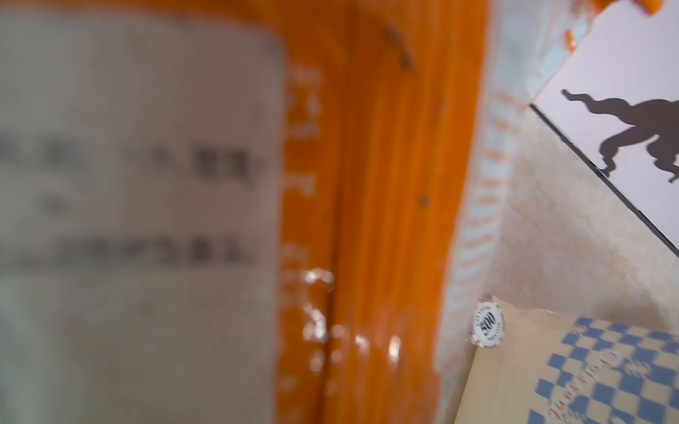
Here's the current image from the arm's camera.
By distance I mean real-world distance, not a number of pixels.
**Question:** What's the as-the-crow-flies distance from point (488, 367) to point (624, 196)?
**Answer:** approx 44 centimetres

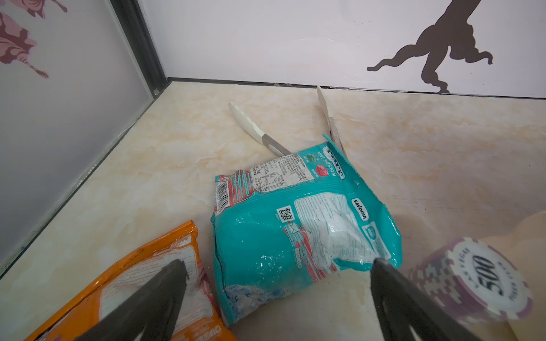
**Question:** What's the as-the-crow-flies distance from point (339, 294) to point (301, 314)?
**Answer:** approx 3 centimetres

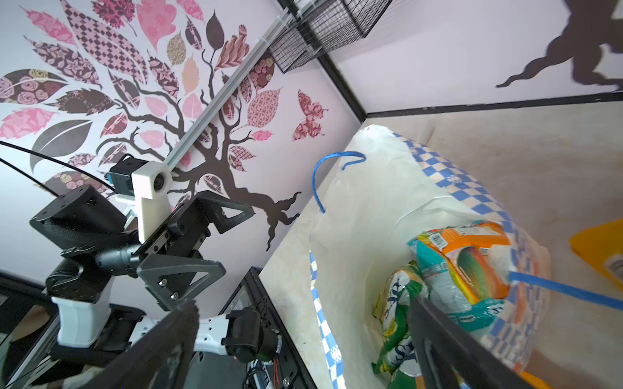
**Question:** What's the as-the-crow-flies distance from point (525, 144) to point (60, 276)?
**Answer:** approx 79 centimetres

